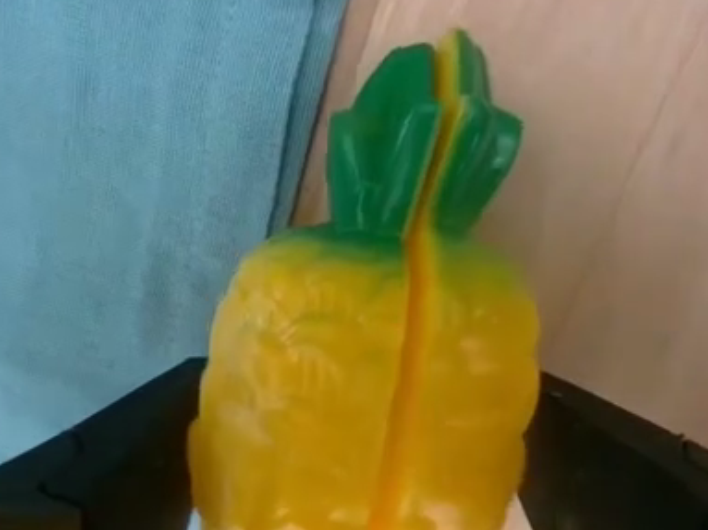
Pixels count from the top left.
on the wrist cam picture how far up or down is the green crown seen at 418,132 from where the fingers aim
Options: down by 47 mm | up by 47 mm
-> up by 47 mm
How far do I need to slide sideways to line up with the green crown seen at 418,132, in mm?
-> Right by 5 mm.
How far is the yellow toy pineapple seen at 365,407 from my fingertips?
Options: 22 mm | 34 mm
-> 34 mm
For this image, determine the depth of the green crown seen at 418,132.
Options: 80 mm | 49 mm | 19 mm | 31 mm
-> 80 mm
